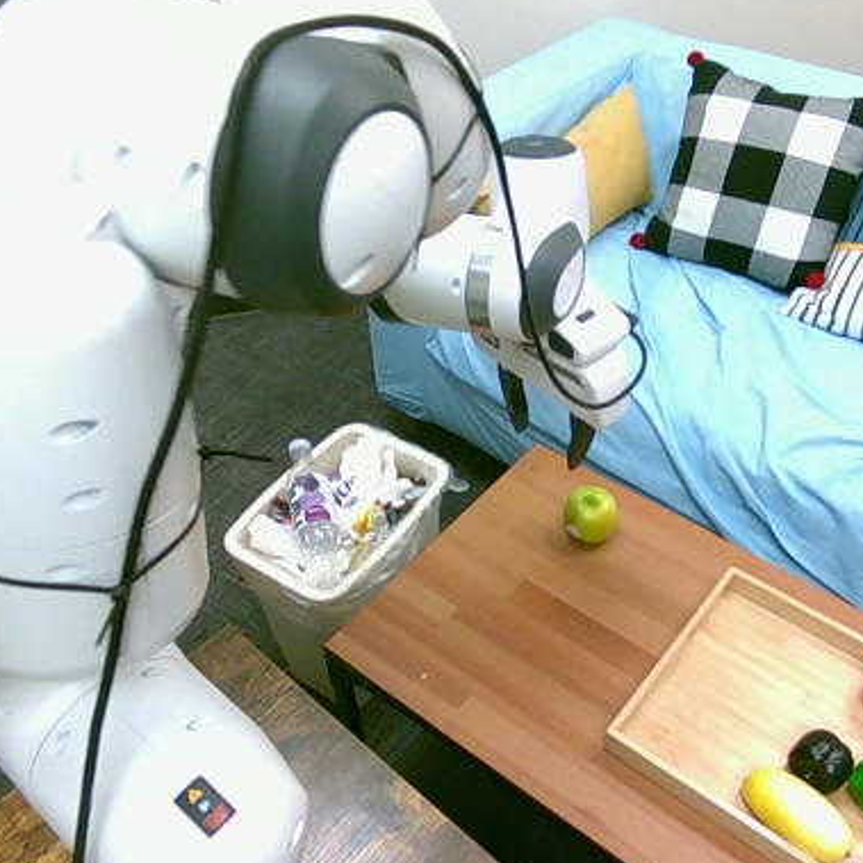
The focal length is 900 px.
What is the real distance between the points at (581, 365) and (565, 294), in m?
0.102
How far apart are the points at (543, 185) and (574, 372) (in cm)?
19.6
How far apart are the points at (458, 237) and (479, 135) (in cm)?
21.7
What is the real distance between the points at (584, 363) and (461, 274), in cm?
16.4
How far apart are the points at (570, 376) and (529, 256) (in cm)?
18.9
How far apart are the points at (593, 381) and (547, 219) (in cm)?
16.8
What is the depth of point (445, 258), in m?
0.734
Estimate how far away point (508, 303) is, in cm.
72.3
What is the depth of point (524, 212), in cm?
72.8
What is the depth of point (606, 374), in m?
0.839
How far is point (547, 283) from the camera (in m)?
0.718
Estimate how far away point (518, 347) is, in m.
0.929
